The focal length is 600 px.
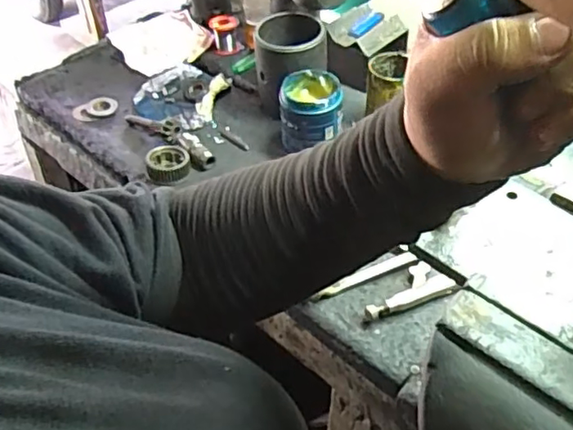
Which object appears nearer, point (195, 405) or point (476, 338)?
point (195, 405)

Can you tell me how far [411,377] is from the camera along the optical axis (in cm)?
64.1

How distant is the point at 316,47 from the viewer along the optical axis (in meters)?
0.916

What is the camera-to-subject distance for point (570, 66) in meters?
0.192

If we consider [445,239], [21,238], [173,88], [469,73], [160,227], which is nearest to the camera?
[469,73]

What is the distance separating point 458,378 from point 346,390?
38.5 cm

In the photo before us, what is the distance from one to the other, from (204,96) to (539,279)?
28.92 inches

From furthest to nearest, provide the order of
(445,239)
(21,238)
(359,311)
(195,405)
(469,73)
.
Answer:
(359,311) > (445,239) > (21,238) > (195,405) > (469,73)

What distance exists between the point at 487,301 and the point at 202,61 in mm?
883

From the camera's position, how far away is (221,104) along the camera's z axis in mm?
1067

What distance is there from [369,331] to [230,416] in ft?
1.480

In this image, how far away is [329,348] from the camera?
2.332 ft

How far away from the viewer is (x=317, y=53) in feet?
3.016

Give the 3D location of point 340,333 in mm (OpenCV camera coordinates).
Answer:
(62, 137, 693)

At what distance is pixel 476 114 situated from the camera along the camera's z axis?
0.679ft

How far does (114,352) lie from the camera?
24.3cm

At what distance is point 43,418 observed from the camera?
0.679ft

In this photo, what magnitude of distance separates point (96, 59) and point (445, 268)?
36.09 inches

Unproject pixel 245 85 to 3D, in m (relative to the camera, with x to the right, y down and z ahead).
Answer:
(-0.074, -0.235, 1.097)

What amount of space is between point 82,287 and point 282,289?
107 mm

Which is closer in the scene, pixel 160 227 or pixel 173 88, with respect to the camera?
pixel 160 227

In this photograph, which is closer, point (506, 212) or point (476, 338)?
point (476, 338)

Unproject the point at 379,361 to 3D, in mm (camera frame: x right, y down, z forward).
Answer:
(103, 163, 666)
